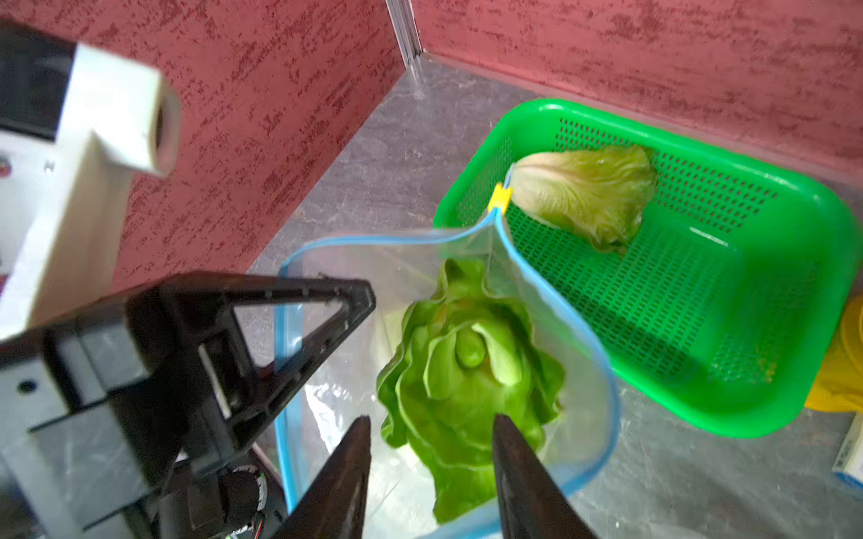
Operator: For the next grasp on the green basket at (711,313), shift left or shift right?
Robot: Relative to the gripper, the green basket at (711,313) is on the right.
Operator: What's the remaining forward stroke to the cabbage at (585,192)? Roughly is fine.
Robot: Depth-wise, along the approach, the cabbage at (585,192) lies in front of the fingers by 30 centimeters.
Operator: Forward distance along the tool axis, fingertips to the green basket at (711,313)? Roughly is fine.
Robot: The remaining forward travel before the fingers are even with the green basket at (711,313) is 24 centimeters.
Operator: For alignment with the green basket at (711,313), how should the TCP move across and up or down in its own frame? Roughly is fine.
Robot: In gripper coordinates, pointing the fingers straight at the green basket at (711,313) calls for a shift of 34 centimeters right and 12 centimeters down.
